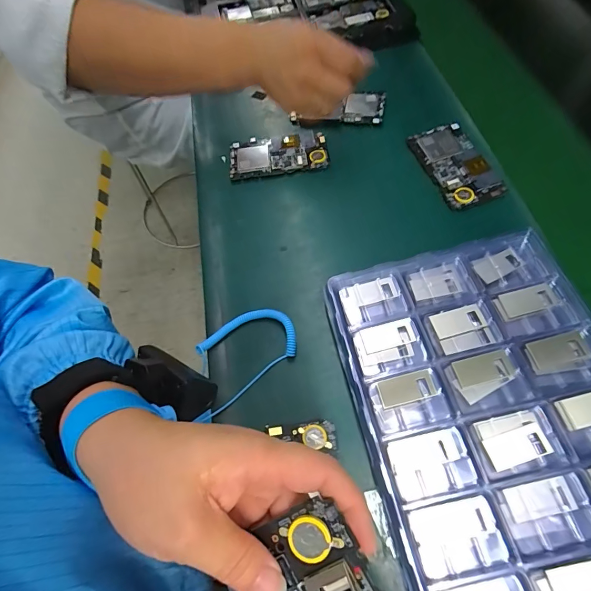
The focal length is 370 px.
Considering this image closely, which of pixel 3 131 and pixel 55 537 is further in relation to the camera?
pixel 3 131

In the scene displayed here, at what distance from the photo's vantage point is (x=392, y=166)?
1.475ft

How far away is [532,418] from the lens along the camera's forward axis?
277 mm

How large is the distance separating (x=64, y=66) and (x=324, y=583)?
0.508 meters

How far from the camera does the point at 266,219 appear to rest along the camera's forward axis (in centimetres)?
43.2

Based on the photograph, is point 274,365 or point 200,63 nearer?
point 274,365

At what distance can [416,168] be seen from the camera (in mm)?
448

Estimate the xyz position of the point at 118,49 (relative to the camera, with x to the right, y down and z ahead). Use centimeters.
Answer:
(-17.2, -23.9, 35.9)

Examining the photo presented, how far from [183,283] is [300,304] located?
38.68 inches

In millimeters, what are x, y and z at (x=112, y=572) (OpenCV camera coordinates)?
(-95, 144, 193)

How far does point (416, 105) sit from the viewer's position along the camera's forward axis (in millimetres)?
493

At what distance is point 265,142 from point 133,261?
38.54 inches

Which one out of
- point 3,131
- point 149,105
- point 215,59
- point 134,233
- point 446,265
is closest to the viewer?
point 446,265

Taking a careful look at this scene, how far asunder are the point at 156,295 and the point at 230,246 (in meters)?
0.938

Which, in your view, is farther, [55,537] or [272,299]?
[272,299]

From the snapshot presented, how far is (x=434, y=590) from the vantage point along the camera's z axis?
0.241 metres

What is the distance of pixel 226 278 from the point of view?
0.410 meters

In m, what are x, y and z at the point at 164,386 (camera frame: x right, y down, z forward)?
(-0.086, 0.060, 0.243)

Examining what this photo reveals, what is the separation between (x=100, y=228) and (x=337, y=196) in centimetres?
125.5

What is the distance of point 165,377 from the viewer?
0.246m

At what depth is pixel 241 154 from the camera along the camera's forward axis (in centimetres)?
48.3

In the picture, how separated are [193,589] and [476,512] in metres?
0.213

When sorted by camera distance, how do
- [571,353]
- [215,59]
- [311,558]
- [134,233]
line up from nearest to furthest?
[311,558] → [571,353] → [215,59] → [134,233]
